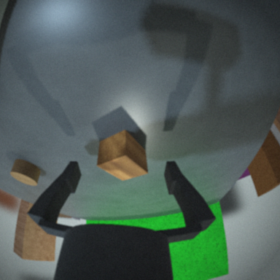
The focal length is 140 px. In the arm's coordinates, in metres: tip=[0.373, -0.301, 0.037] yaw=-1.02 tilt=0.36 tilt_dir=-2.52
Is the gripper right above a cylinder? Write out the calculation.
Cylinder: pixel (25, 172)
Going straight down, the gripper lands at: (121, 146)
Offset right in the picture ≈ -0.165 m
Offset up in the picture ≈ -0.041 m
Picture right, in the arm's axes = (cos(yaw), sin(yaw)) = (cos(-1.02), sin(-1.02)) = (0.523, -0.852)
Picture up, in the arm's axes = (-sin(yaw), cos(yaw)) = (0.852, 0.523)
Move = offset right × picture right + offset up × picture up = -0.165 × (0.523, -0.852) + (-0.041) × (0.852, 0.523) = (-0.121, 0.119) m
Goal = tip + move = (0.373, -0.301) + (-0.121, 0.119) = (0.252, -0.182) m
Length of the move = √((-0.121)² + 0.119²) = 0.170 m
Lined up (within 0.02 m)? 0.170 ≥ 0.02, so no
